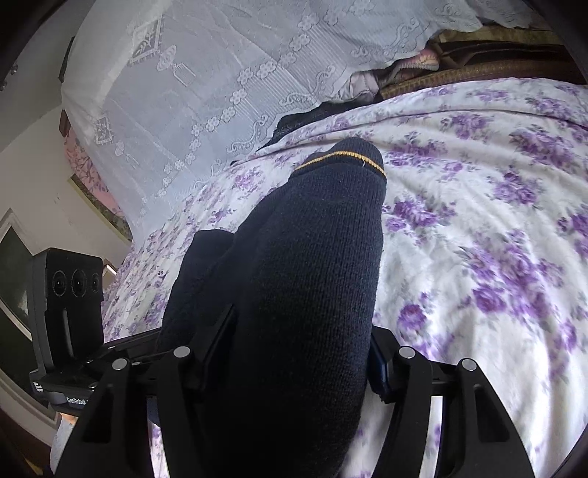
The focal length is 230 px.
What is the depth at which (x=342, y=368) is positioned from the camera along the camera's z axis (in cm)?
7.2

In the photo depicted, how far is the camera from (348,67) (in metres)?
0.36

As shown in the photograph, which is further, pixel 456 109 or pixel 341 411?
pixel 456 109

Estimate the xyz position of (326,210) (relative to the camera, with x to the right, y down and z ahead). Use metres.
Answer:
(0.015, -0.020, 0.107)

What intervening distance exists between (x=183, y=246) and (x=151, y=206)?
592 millimetres

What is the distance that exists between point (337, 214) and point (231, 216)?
0.29m

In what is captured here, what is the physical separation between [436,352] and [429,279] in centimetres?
4.6

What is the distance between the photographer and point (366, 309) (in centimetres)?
8.6

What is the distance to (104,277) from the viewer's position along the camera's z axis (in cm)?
124.0

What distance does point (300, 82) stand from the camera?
1.412ft

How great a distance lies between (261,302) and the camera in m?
0.09

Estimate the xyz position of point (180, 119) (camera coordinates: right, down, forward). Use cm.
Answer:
(-36.0, -41.0, 55.2)

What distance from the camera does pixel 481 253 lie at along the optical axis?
10.5cm

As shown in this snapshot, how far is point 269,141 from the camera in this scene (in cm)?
57.8

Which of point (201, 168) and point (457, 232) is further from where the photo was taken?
point (201, 168)

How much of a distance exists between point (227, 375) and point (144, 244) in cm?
94.5
